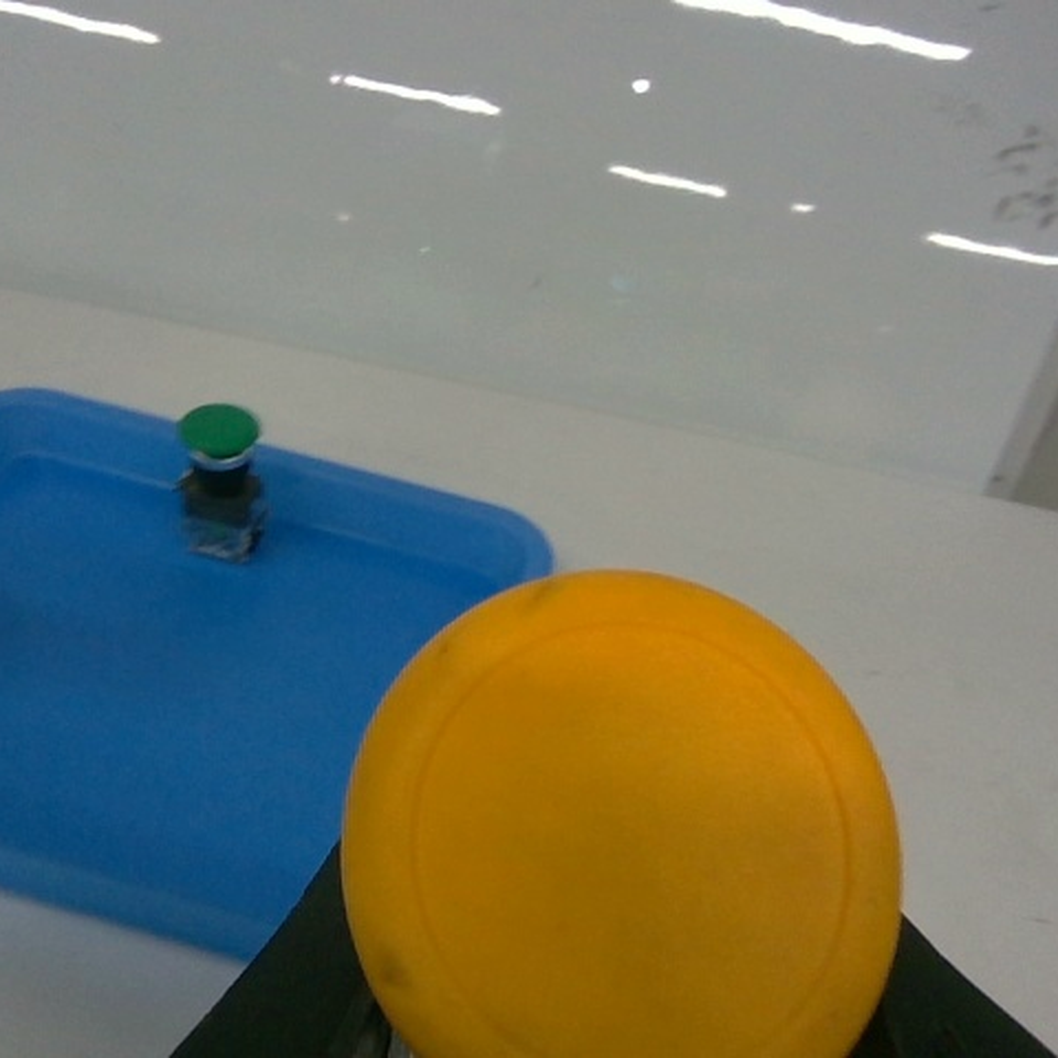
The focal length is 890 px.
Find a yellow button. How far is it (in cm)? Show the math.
Pixel: (622, 812)
Edges: (344, 814), (895, 814)
Size in the image = 895 - 344 = 551 px
Physical size ≈ 4.2 cm
Distance = focal length × physical size / size in the image = 890 × 4.2 / 551 = 6.8 cm
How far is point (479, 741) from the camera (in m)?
0.065
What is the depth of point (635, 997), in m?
0.062
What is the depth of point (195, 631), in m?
0.415
